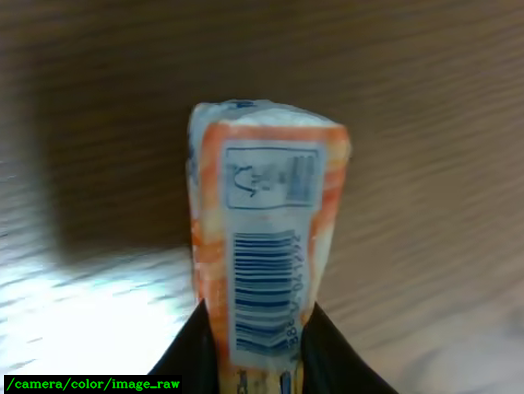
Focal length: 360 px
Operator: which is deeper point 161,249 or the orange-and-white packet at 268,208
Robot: Point 161,249 sits farther back.
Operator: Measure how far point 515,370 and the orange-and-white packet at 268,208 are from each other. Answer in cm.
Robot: Close to 23.2 cm.
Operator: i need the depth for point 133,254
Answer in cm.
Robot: The camera is 11.1 cm from point 133,254.
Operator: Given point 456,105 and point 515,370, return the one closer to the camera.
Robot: point 456,105
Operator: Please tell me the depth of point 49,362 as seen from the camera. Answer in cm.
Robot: Around 10.8 cm.
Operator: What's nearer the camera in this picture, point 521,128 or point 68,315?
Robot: Point 68,315 is closer.
